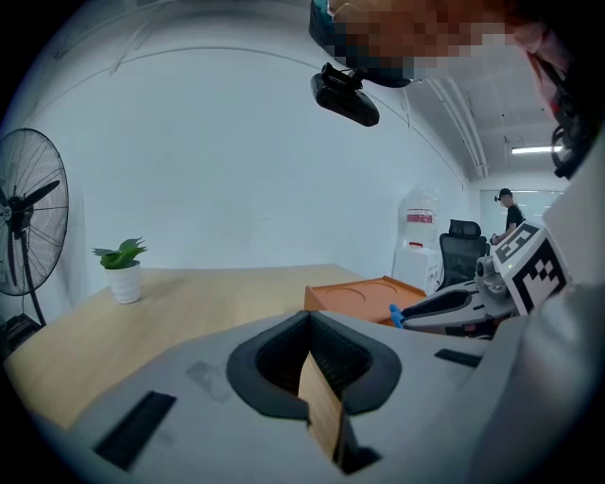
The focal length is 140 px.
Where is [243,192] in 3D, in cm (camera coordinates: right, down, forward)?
(-27.6, -21.8, 58.3)

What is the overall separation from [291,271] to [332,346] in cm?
56.6

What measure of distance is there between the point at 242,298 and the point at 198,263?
34.7cm

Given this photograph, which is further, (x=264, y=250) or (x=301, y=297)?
(x=264, y=250)

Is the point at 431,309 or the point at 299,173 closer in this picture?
the point at 431,309

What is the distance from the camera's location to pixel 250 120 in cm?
54.3

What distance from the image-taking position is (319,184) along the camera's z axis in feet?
2.358

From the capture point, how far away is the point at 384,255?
3.207 ft

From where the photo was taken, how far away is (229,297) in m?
0.359

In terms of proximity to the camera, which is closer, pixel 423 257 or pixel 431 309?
pixel 431 309

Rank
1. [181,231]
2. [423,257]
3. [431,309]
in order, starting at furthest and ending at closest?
[423,257]
[181,231]
[431,309]

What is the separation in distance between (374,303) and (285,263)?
19.83 inches

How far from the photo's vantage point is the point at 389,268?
3.364 feet

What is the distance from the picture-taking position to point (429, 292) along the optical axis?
0.857 m

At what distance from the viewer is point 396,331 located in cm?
6.1

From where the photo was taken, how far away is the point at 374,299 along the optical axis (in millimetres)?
265

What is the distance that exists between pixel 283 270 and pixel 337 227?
38.3 centimetres

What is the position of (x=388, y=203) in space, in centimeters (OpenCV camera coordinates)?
(61.0, -27.8, 94.5)

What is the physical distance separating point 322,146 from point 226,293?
2.700ft

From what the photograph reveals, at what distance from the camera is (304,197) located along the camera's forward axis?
0.695 meters

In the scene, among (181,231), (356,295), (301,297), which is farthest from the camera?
(181,231)

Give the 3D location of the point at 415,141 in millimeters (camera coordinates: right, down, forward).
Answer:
(1131, -1037, 1074)

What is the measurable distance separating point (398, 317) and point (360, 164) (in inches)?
35.71
